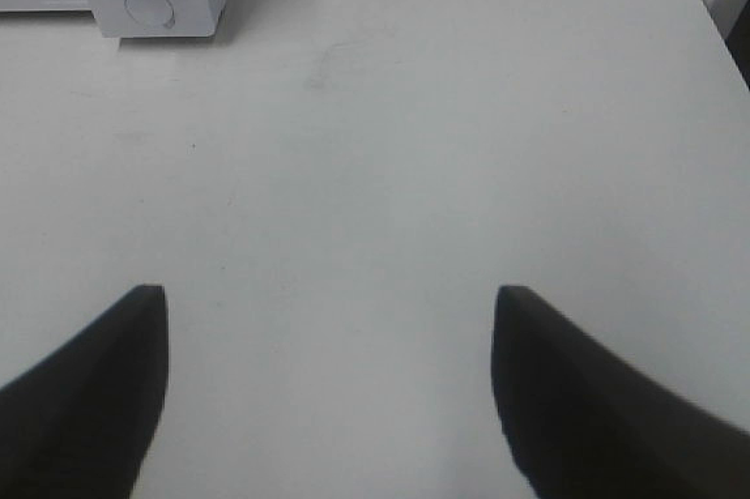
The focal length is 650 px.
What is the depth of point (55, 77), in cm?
52.3
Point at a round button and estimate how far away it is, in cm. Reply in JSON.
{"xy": [150, 7], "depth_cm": 49.9}
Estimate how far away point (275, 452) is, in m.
0.34
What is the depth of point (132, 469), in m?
0.10
